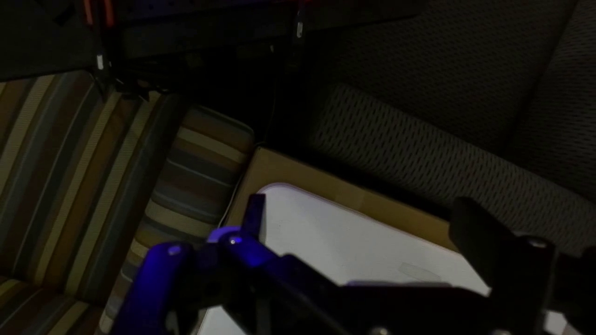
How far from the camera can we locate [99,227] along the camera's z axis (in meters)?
0.76

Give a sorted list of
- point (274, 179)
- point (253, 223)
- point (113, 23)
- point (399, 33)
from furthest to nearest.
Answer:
point (399, 33), point (274, 179), point (113, 23), point (253, 223)

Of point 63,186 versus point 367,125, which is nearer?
point 367,125

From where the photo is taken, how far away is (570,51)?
0.75 metres

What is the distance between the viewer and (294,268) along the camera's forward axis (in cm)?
9.2

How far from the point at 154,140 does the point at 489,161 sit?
688 millimetres

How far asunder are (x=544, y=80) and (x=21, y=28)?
3.188ft

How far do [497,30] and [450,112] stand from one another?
0.21 m

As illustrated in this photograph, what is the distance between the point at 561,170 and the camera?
707 mm

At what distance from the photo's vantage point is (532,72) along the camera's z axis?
771mm

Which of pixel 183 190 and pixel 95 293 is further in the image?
pixel 95 293

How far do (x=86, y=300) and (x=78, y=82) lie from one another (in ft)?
1.59

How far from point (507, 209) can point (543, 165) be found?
18.5cm

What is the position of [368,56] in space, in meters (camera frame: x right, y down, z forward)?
(0.146, -0.237, 0.717)

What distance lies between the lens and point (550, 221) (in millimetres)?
651

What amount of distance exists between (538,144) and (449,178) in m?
0.29

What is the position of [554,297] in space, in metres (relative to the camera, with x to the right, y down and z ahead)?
(0.086, 0.043, 0.114)

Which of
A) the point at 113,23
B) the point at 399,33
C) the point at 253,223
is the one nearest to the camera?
the point at 253,223

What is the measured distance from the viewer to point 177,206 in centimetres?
56.4

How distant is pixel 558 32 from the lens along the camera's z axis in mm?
773

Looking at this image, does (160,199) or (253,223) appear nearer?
(253,223)

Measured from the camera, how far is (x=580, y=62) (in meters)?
0.73

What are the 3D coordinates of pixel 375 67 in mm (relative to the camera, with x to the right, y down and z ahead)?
(162, -215, 720)
